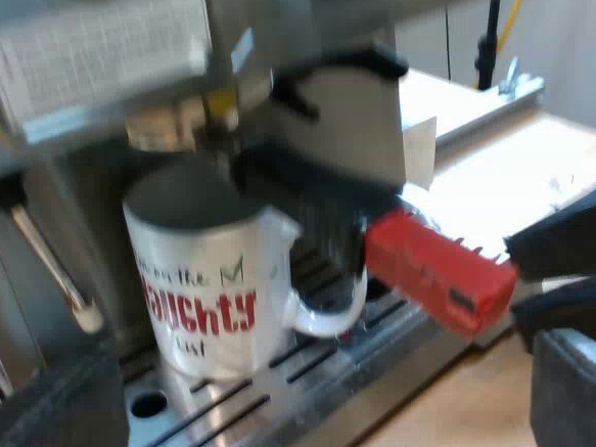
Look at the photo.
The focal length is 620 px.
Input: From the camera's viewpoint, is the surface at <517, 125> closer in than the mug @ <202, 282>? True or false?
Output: False
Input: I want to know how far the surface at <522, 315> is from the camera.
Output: 245 mm
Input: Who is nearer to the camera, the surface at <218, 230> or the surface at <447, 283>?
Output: The surface at <447, 283>
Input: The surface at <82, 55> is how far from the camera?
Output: 182 mm
